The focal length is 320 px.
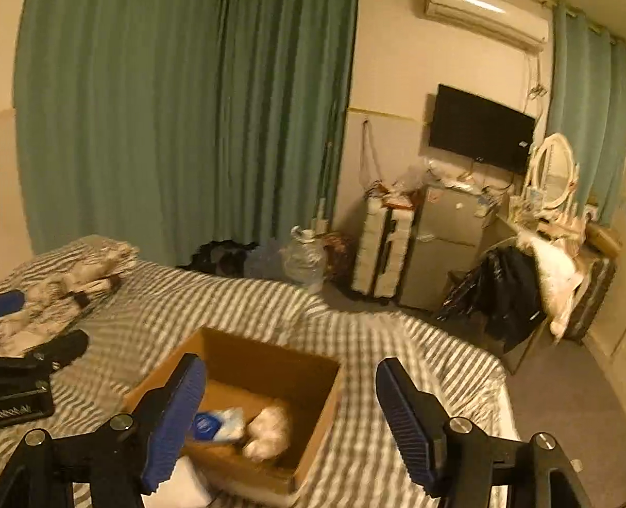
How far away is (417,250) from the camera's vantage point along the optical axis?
1816mm

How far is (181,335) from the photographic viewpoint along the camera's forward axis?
0.51 metres

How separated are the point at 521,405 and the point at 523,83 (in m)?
2.02

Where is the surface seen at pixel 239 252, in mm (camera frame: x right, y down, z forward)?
(-543, -11, 2325)

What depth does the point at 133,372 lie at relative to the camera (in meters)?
0.44

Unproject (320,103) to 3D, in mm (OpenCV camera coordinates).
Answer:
(62, -1029, 2001)

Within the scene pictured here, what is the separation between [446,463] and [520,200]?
2197mm

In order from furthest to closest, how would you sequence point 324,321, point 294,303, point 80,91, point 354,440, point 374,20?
point 374,20, point 80,91, point 294,303, point 324,321, point 354,440

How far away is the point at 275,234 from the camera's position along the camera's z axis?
2419 mm

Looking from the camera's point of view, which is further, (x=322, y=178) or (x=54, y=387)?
(x=322, y=178)

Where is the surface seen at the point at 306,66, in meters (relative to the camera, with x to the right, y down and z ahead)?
(-0.026, -1.302, 1.927)

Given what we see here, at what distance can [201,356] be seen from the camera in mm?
453

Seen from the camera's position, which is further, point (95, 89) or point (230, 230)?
point (230, 230)

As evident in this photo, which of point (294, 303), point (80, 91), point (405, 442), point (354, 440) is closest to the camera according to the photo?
point (405, 442)

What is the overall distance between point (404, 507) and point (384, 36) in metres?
2.32

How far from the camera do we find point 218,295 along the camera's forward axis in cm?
60.6

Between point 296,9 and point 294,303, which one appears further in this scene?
point 296,9

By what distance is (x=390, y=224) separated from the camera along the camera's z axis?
1752 millimetres

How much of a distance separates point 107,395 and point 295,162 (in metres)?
2.02

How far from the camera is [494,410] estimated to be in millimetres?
510

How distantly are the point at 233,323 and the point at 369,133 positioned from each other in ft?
5.89

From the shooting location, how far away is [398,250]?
1.81m

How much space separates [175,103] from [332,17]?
3.972 ft
